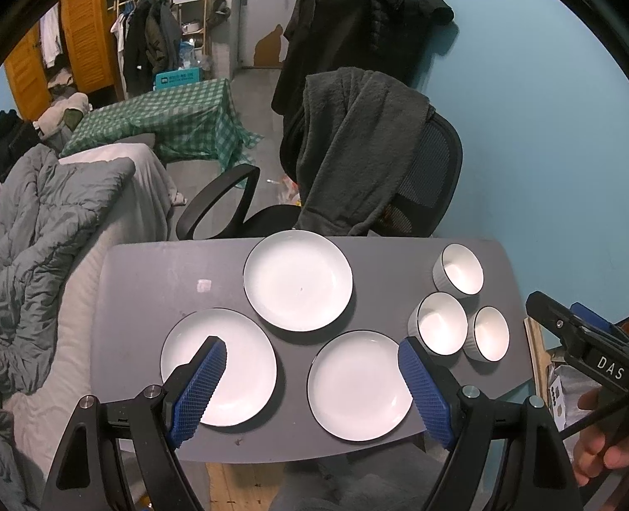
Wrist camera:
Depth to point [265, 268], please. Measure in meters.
0.409

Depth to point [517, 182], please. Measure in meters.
0.496

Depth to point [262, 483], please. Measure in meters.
0.714

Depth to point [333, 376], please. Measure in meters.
0.351

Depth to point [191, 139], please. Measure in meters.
1.299

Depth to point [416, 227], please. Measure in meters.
0.601

